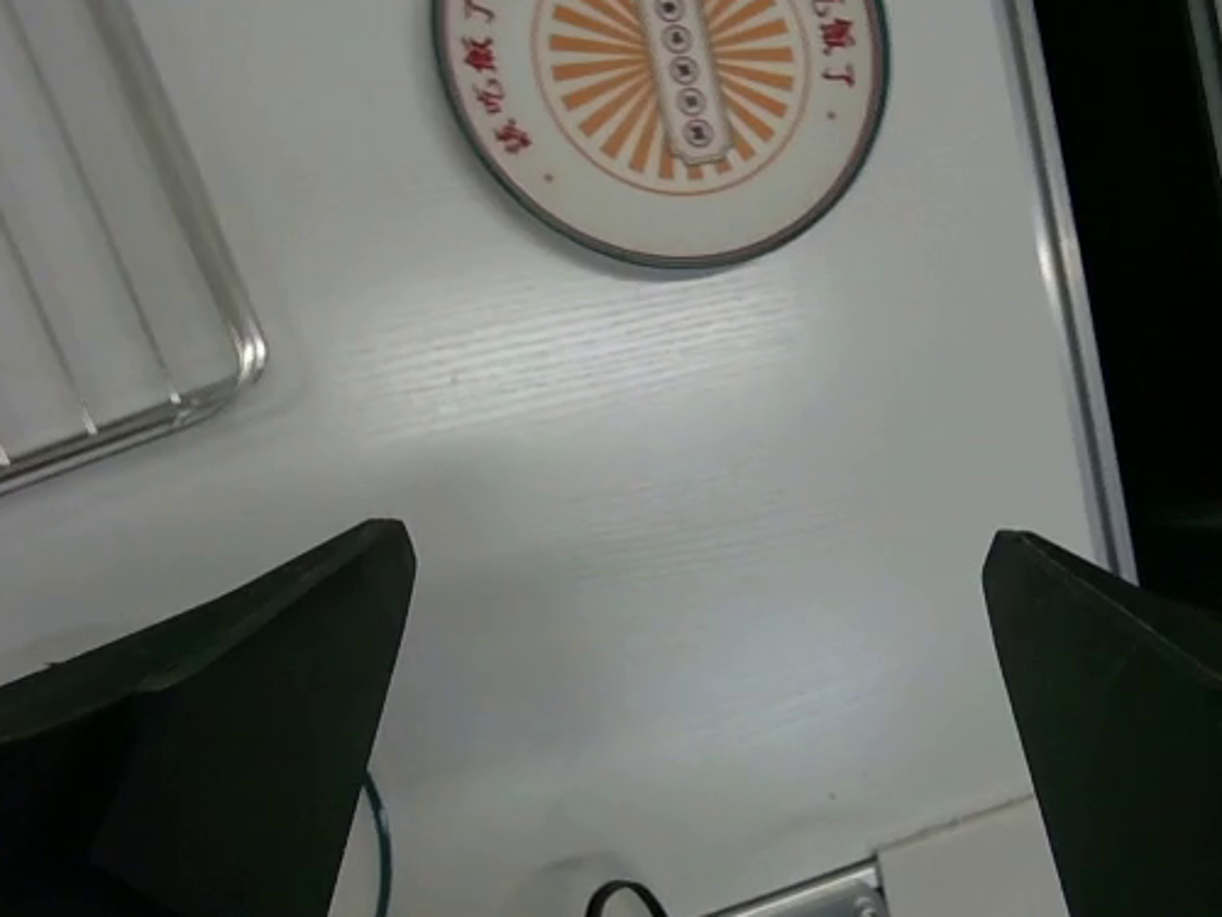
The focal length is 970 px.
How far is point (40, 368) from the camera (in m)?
0.36
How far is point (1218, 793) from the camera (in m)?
0.08
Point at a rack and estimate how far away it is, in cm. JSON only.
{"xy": [84, 326], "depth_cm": 36.1}
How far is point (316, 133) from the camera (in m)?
0.39
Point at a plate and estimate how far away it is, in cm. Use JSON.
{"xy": [665, 55], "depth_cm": 42.9}
